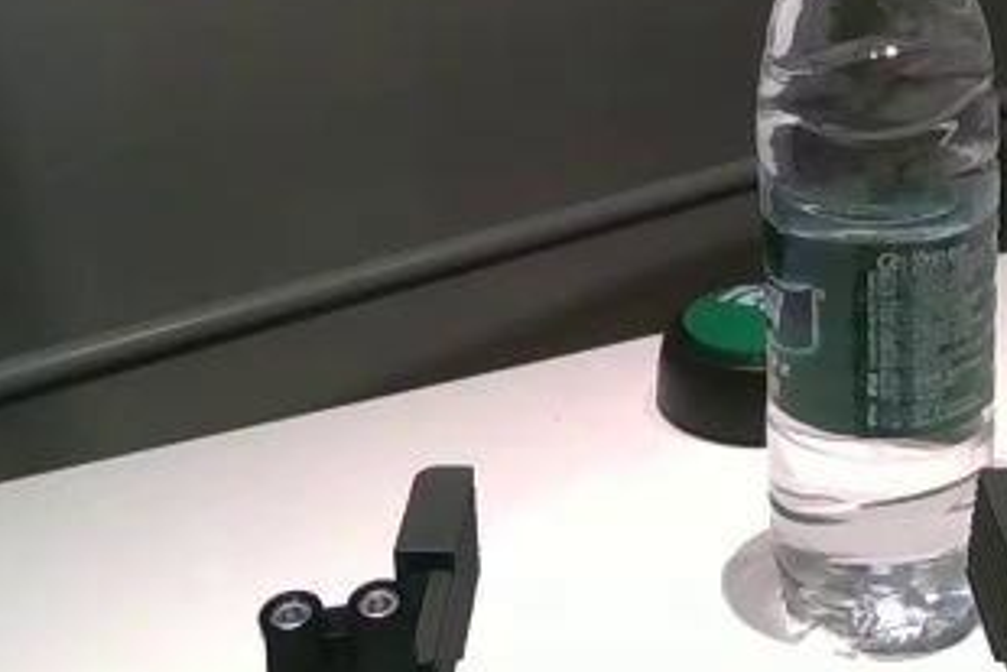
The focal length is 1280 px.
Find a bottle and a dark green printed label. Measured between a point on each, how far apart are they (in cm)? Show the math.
Bottle: at (875, 99), depth ≈ 29.7 cm
Dark green printed label: at (881, 326), depth ≈ 30.8 cm
Difference in the image plane ≈ 5.5 cm
Depth difference = 30.8 - 29.7 = 1.1 cm
Distance = √(difference in the image plane² + depth difference²) = √(5.5² + 1.1²) = 5.6 cm
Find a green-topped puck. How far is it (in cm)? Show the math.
Location: (709, 374)
Edge pixels: (711, 293), (711, 439)
Span in pixels = 439 - 293 = 146 px
Physical span ≈ 5.5 cm
Depth = focal length · physical span / span in pixels = 1280 · 5.5 / 146 = 48.2 cm
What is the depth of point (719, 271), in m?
1.171
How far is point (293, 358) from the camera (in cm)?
98.3
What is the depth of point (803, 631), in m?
0.355
